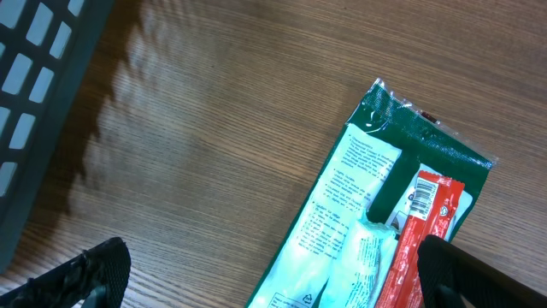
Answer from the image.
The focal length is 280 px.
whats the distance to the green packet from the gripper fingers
The green packet sits 19.0 centimetres from the gripper's fingertips.

